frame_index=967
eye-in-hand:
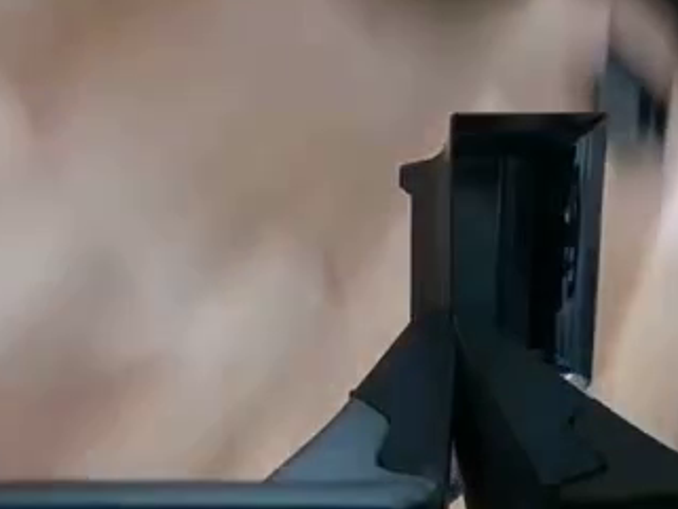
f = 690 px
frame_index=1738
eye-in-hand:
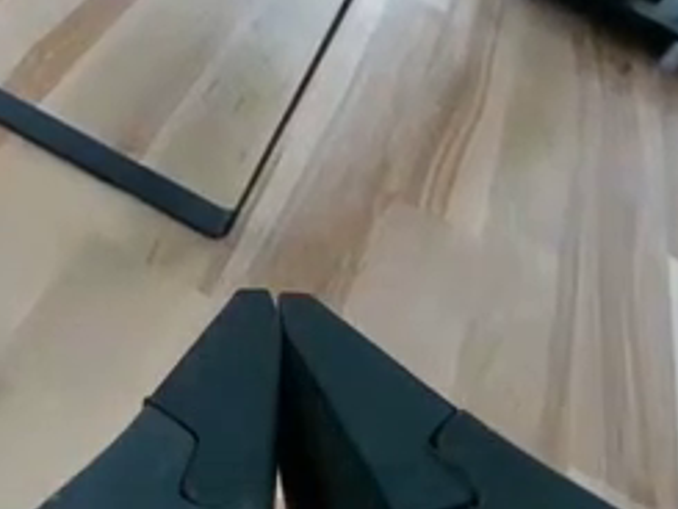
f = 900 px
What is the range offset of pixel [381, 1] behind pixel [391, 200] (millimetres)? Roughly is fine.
105
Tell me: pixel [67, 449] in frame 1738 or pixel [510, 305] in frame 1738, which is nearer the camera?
pixel [67, 449] in frame 1738
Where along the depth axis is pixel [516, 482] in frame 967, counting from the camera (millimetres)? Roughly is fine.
68
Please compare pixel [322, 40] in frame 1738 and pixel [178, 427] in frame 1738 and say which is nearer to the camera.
pixel [178, 427] in frame 1738
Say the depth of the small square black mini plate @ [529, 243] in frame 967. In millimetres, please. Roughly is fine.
133
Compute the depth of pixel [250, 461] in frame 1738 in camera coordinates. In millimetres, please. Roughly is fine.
66
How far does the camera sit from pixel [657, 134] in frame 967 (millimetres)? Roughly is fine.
417
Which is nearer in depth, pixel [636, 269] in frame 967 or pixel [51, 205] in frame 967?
pixel [51, 205] in frame 967
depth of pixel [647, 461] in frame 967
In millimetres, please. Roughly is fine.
60
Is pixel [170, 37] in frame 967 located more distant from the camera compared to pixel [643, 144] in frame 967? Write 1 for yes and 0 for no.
0
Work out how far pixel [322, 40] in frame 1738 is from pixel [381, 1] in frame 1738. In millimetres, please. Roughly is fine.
65
